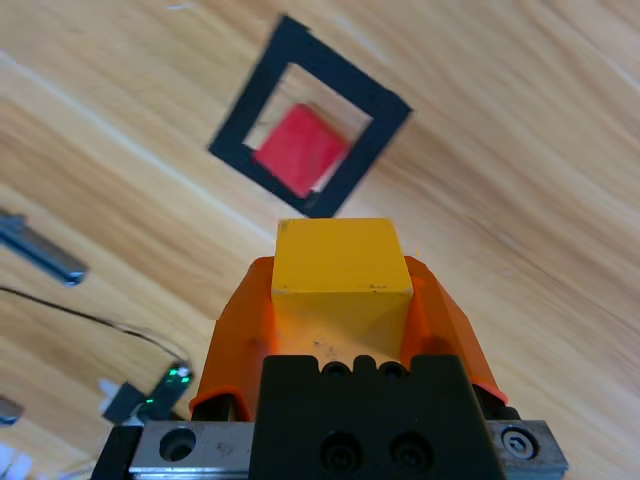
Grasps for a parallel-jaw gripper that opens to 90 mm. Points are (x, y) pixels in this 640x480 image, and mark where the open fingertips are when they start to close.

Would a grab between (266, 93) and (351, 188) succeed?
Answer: Yes

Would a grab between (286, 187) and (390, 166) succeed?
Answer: No

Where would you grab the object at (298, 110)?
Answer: [[267, 116], [340, 181]]

